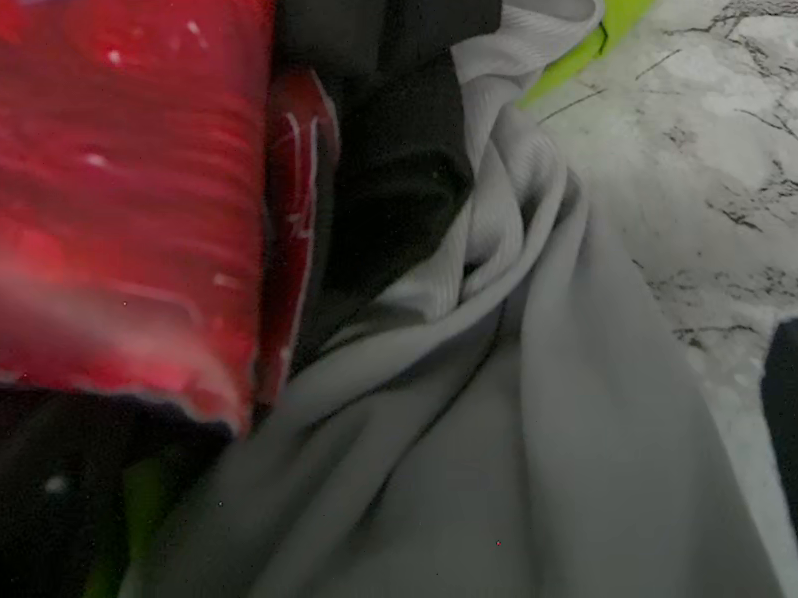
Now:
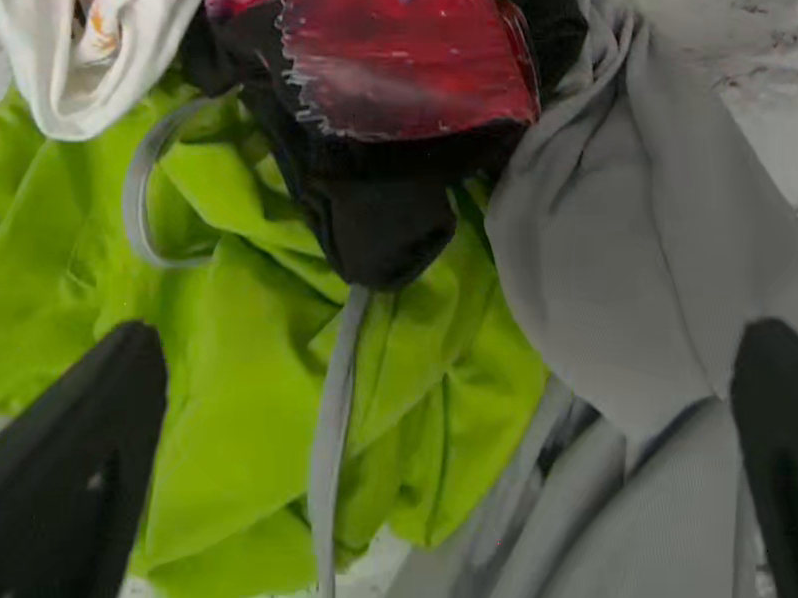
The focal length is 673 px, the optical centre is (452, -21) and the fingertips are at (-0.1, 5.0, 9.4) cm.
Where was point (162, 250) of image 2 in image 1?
out of view
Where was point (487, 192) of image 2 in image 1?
[163, 506]
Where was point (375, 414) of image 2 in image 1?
out of view
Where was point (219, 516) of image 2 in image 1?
out of view
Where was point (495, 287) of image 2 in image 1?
out of view
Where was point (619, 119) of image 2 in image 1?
[492, 402]
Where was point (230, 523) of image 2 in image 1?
out of view
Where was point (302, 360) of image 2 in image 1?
out of view
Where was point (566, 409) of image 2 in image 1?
out of view
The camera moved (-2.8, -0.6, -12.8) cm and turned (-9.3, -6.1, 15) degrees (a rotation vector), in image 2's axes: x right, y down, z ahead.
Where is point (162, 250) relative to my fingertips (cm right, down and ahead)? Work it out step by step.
Match in image 1: out of view, so can't triangulate
Depth ~ 26.2 cm
Right of the camera ~ -11.3 cm
Down from the camera ~ 9.9 cm
From the fingertips = (right, down, depth) - fingertips = (-11.3, 9.9, 26.2) - (-0.1, 5.0, 9.4) = (-11.2, 4.9, 16.8) cm
Between the fingers? no
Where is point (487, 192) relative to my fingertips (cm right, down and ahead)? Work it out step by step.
Match in image 1: (163, 506)
Lens distortion: small
With the camera's turn undone = (163, 506) rotated by (9.3, 6.1, -15) degrees = (381, 377)
Shift in y = 377 - 192 = 185 px
Pixels from centre = 377 - (-21) = 398 px
Depth = (focal length * move down - pixels from centre * move ahead) / shift = (673 * (-0.6) - 398 * (-12.8)) / 185 = (-403.8 - (-5094.4)) / 185 = 4690.6 / 185 = 25.4 cm
Right of the camera ~ 1.3 cm
Down from the camera ~ 7.5 cm
From the fingertips = (right, down, depth) - fingertips = (1.3, 7.5, 25.4) - (-0.1, 5.0, 9.4) = (1.4, 2.5, 16.0) cm
Between the fingers? no
